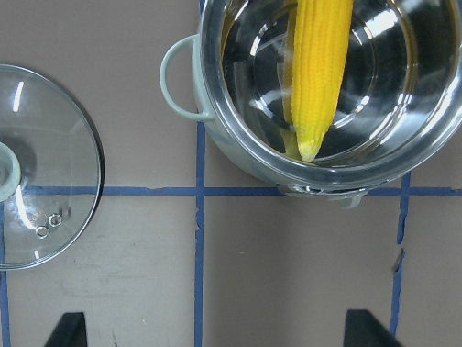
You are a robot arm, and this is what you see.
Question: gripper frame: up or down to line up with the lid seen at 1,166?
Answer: up

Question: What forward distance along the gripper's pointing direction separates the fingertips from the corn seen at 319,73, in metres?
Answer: 0.263

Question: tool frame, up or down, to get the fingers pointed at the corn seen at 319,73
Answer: up

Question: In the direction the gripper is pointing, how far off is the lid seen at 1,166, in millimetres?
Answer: 298

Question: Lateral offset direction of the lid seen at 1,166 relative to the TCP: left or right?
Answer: left

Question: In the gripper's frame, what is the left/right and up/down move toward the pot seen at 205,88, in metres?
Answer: right by 0.002, then up by 0.102

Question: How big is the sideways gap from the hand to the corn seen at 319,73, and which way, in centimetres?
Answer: right by 10.6

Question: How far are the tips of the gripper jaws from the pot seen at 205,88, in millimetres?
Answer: 229

